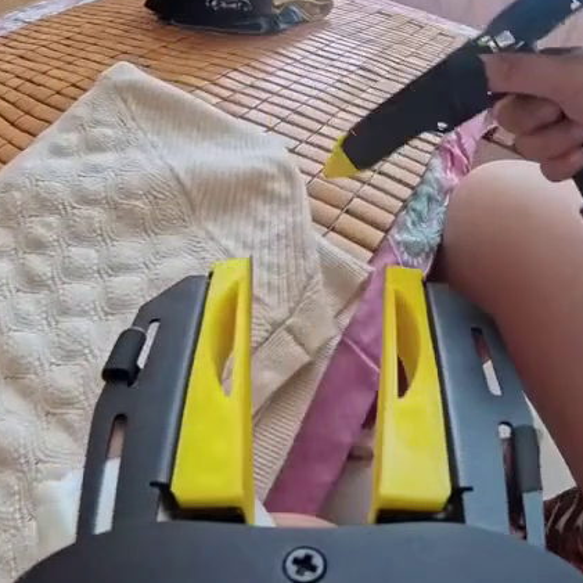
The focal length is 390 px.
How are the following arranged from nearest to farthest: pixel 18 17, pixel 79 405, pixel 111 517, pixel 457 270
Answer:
1. pixel 111 517
2. pixel 79 405
3. pixel 457 270
4. pixel 18 17

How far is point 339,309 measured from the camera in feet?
0.92

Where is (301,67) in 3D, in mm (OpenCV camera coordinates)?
(10, -335, 527)

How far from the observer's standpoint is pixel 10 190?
0.786ft

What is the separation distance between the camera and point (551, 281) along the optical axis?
0.26 metres

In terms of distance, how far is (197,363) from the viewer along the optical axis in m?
0.09

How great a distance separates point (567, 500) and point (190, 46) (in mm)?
738

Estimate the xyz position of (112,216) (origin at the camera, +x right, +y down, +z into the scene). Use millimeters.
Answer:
(-128, -51, 261)

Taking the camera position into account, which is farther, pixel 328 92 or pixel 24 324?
pixel 328 92

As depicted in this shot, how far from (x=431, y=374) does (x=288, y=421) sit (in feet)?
0.53

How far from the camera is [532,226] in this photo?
0.29m

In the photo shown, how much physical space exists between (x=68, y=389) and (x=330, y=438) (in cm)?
17.0

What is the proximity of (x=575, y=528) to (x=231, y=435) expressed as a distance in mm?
287

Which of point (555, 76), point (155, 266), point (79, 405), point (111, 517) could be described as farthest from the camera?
point (155, 266)

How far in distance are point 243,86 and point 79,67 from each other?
0.27 m

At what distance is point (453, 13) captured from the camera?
1197mm

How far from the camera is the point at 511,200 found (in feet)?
1.05

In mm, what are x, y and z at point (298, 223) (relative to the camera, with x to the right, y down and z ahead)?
(5, -51, 290)

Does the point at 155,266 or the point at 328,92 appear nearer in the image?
the point at 155,266

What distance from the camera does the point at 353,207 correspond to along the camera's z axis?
0.35 meters

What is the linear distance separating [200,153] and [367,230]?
15.6cm

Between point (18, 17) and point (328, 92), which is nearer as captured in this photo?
point (328, 92)

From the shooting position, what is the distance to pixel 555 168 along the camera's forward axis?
17.2 centimetres
